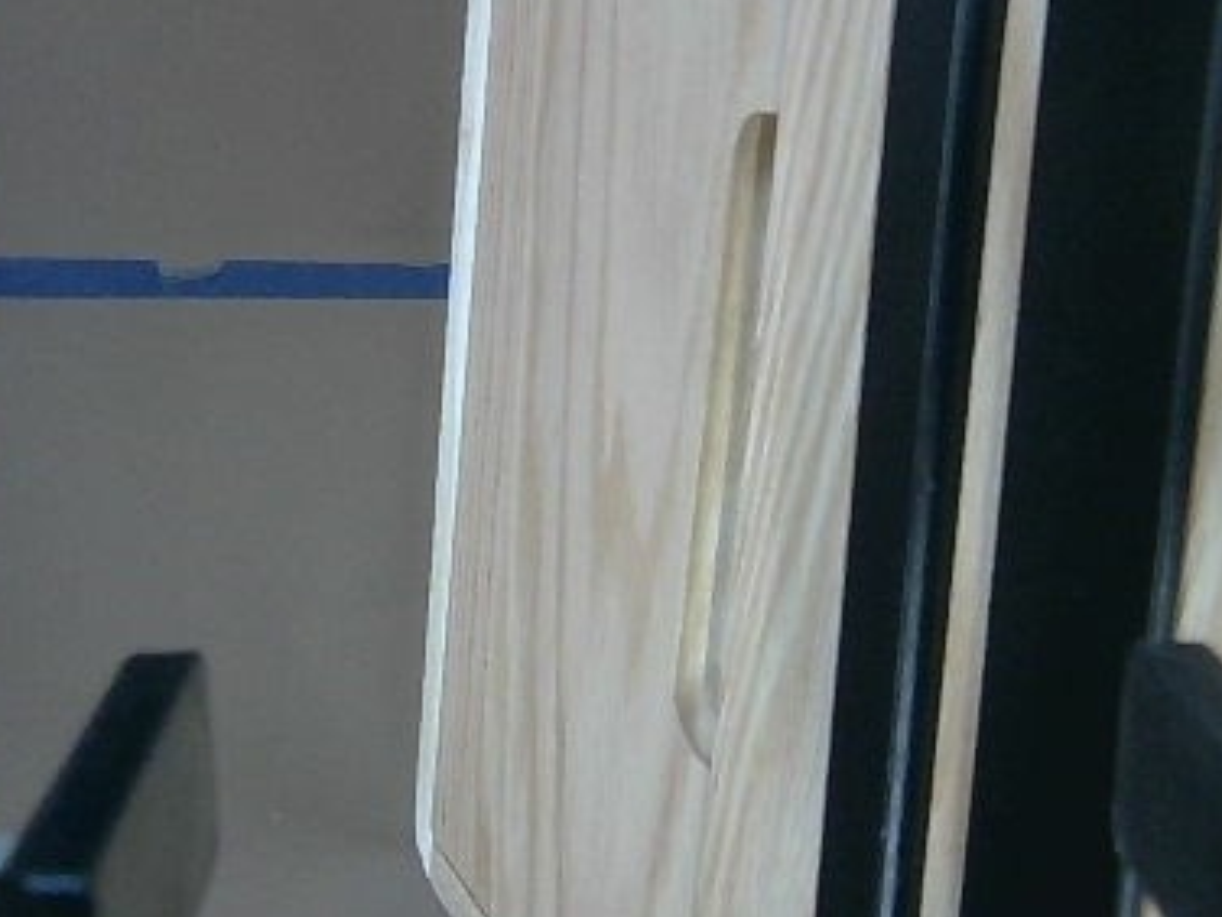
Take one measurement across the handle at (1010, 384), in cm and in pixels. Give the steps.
Actual size ≈ 3.9 cm
Opposite edges: (866, 368), (1195, 405)
Size in the image = √((1195 − 866)² + (405 − 368)²) = 331 px
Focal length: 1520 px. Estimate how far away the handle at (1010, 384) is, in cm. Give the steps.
Depth = focal length × actual size / size in the image = 1520 × 3.9 / 331 = 17.9 cm
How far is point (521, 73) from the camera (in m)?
0.37
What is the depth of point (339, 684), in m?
0.42
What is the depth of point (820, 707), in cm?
25.4
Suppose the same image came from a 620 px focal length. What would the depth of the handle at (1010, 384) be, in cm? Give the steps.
Depth = focal length × actual size / size in the image = 620 × 3.9 / 331 = 7.3 cm
